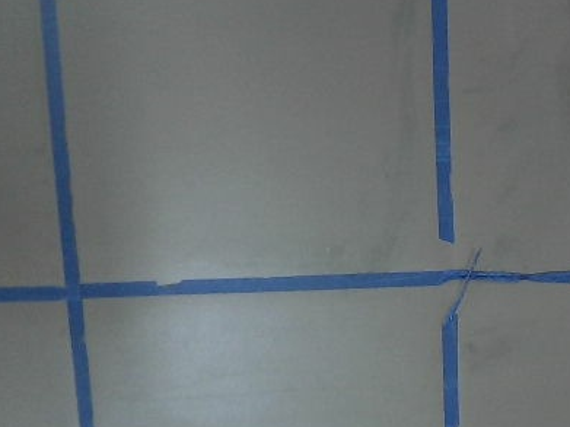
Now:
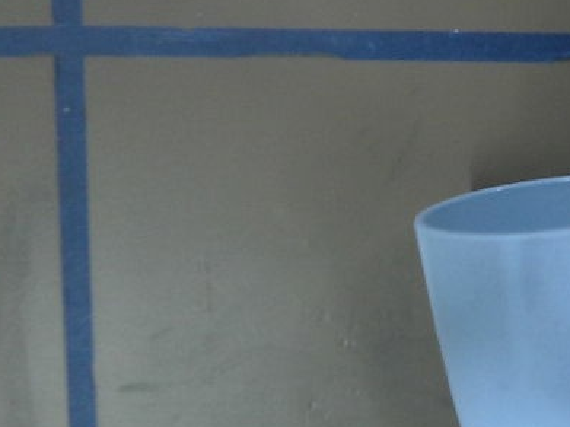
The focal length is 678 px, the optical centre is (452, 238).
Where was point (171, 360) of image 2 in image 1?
[491, 74]
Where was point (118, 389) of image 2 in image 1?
[462, 92]
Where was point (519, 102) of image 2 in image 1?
out of view
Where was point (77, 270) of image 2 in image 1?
[441, 23]
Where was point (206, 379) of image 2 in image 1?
[510, 84]
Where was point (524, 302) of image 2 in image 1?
out of view
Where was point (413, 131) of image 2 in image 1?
out of view
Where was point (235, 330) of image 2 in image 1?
[527, 55]
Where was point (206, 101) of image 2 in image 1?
out of view
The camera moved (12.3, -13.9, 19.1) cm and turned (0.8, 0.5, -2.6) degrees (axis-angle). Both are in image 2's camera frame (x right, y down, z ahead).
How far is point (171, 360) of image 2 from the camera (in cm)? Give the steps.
Match in image 1: (491, 74)
Lens distortion: small
With the camera's turn undone = (491, 74) rotated by (-0.8, -0.5, 2.6) degrees = (492, 86)
Parallax in x = 492 − 171 = 321 px
Pixels from centre = 492 − 452 = 40 px
Depth = (focal length × move right − pixels from centre × move ahead) / parallax = (678 × 12.3 − 40 × 19.1) / 321 = (8339.4 − 764) / 321 = 7575.4 / 321 = 23.6 cm
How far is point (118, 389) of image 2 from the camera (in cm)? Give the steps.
Match in image 1: (462, 92)
Lens distortion: small
With the camera's turn undone = (462, 92) rotated by (-0.8, -0.5, 2.6) degrees = (462, 102)
Parallax in x = 462 − 118 = 344 px
Pixels from centre = 462 − 452 = 10 px
Depth = (focal length × move right − pixels from centre × move ahead) / parallax = (678 × 12.3 − 10 × 19.1) / 344 = (8339.4 − 191) / 344 = 8148.4 / 344 = 23.7 cm
